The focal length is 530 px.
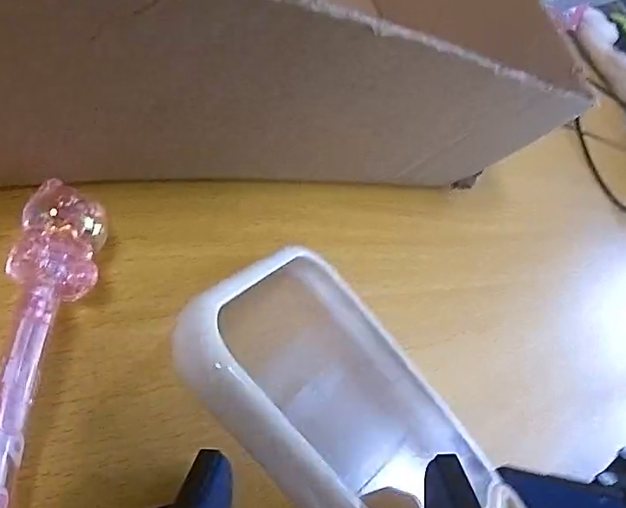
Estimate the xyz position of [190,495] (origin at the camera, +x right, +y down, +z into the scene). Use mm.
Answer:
(-24, 45, 91)

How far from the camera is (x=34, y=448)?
0.10 meters

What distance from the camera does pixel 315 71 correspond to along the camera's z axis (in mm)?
112

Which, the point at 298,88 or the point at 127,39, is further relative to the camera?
the point at 298,88

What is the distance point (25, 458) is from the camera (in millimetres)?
98

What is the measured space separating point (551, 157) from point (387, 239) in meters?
0.20

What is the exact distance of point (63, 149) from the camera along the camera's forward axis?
11.2 centimetres

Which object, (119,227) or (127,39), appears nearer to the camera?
(127,39)

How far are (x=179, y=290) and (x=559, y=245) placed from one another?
0.23m

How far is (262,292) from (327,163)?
0.05 m

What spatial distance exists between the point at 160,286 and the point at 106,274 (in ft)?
0.05

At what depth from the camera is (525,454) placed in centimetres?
19.1

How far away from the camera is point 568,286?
268 mm

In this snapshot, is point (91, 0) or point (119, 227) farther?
point (119, 227)

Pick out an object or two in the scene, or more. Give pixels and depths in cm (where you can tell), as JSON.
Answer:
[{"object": "pink wand", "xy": [29, 365], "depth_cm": 9.9}, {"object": "case", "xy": [313, 382]}, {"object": "cardboard box", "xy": [62, 89], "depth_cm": 9.0}]

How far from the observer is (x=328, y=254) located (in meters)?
0.17

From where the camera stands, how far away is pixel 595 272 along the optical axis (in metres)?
0.30

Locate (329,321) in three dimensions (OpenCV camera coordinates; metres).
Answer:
(0.004, 0.018, 0.144)
